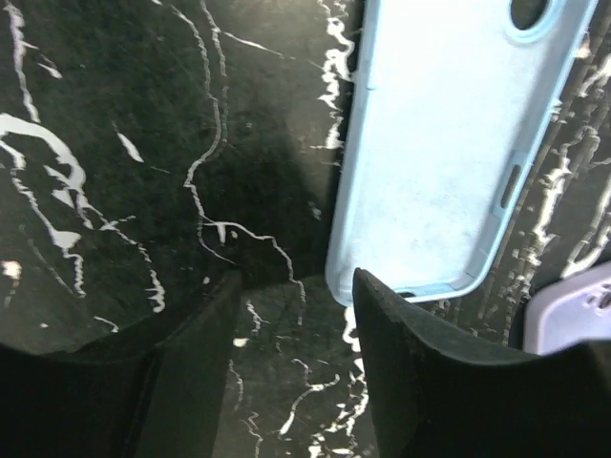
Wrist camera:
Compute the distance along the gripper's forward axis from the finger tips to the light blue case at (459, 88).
The light blue case at (459, 88) lies ahead of the gripper tips, along the gripper axis, by 0.044m.
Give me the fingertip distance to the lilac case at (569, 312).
From the fingertips, the distance to the lilac case at (569, 312) comes to 0.183m.
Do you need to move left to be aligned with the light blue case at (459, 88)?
no
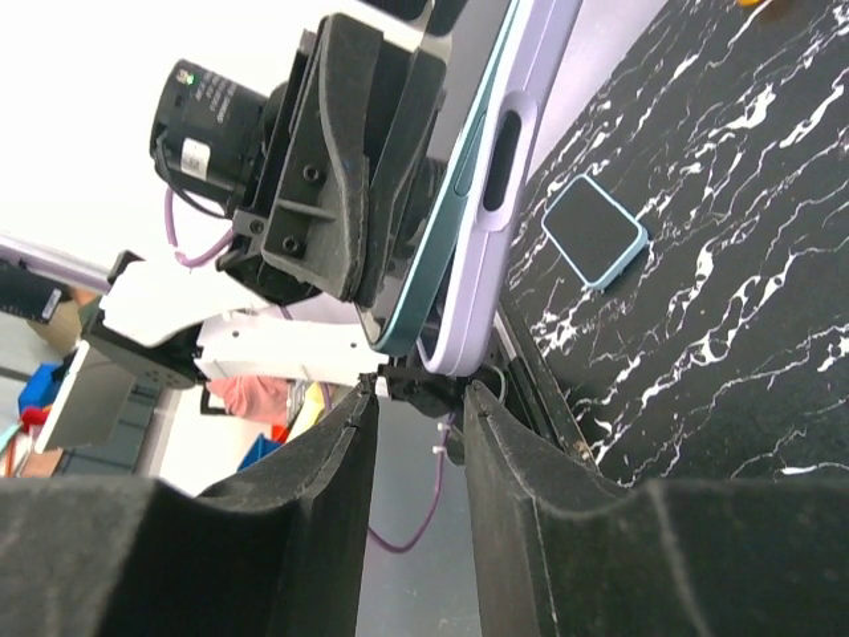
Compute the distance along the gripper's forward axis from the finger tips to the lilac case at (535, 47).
The lilac case at (535, 47) lies ahead of the gripper tips, along the gripper axis, by 0.021m.
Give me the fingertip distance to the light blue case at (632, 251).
From the fingertips, the distance to the light blue case at (632, 251) comes to 0.400m.
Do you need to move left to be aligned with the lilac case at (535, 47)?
no
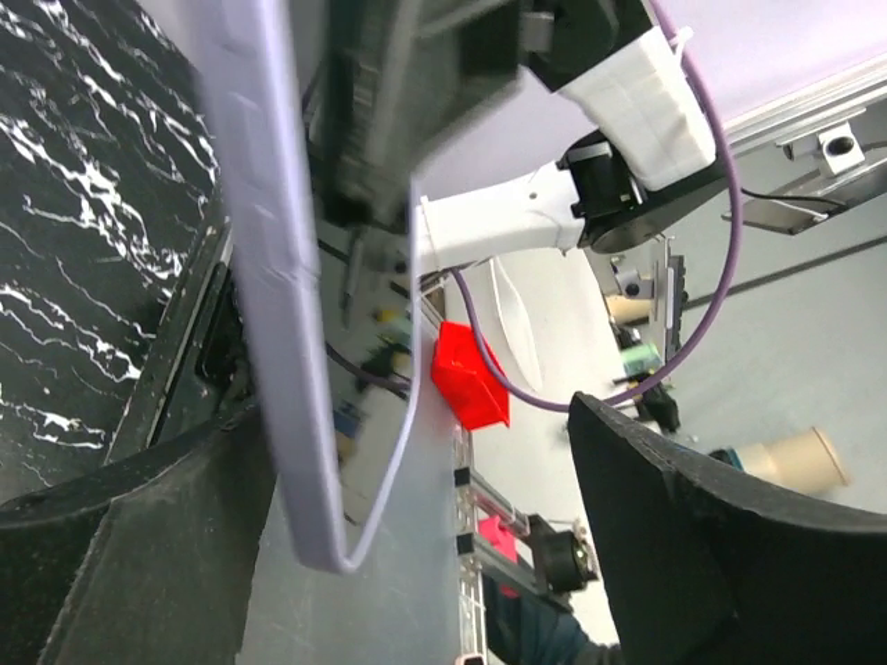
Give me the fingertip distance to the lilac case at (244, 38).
From the fingertips, the distance to the lilac case comes to 0.103m.
